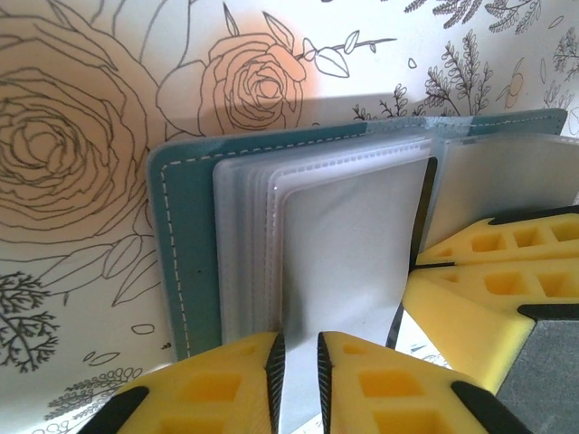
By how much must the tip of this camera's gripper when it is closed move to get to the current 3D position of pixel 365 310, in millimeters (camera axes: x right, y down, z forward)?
(21, -5, 17)

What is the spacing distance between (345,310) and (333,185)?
42mm

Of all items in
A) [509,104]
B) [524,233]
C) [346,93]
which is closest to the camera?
[346,93]

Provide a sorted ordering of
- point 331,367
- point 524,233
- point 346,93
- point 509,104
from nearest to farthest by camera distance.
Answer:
point 331,367
point 346,93
point 524,233
point 509,104

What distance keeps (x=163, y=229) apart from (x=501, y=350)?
9.0cm

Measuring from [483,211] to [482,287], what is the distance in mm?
41

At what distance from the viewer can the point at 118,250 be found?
0.241ft

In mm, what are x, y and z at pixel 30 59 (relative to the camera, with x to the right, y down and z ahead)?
(-41, -25, 54)

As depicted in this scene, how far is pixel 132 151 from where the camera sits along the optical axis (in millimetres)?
68

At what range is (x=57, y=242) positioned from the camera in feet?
0.217

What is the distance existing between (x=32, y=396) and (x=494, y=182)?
149 millimetres

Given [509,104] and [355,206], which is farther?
[509,104]

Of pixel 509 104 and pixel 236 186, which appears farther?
pixel 509 104

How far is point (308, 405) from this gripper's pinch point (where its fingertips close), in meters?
0.034

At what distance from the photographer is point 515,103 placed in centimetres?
14.8

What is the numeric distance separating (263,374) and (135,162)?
49 mm

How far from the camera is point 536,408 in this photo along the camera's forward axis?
0.098 metres

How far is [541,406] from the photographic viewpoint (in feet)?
0.318

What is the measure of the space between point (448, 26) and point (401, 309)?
0.306 ft

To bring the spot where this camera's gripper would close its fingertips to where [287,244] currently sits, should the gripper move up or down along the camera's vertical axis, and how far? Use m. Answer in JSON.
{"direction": "up", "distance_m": 0.028}

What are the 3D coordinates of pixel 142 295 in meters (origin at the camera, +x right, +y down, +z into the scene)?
(-0.034, 0.018, 0.081)

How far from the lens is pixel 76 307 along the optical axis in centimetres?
7.3

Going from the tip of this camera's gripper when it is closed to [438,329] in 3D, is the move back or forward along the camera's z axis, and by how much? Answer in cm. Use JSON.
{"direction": "forward", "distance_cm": 1.7}

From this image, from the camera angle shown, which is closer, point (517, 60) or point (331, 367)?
point (331, 367)

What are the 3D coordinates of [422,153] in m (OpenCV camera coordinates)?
(0.036, -0.018, 0.098)

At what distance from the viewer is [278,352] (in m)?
0.083

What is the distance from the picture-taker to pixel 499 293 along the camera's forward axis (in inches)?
4.09
